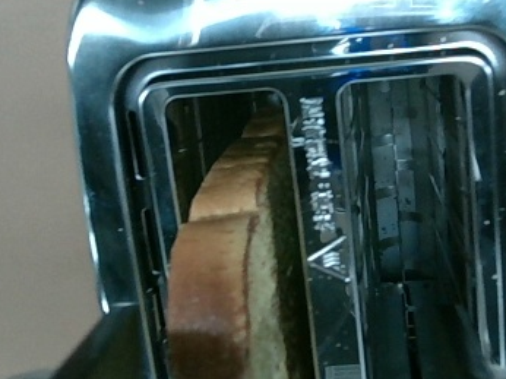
### If the photo were cut vertically halfway between the toaster located at (391, 12) and the slice located at (237, 312), would the slice located at (237, 312) be on the right or left piece?
left

### Suppose a detector swapped the horizontal pixel positions of the toaster located at (391, 12) and the slice located at (237, 312), with x growing rightward. Would the x-value it gives the slice located at (237, 312) be too large or too small?
too large

### With scissors working up from the picture's bottom, which of the toaster located at (391, 12) or the slice located at (237, 312) do they reach first?
the slice

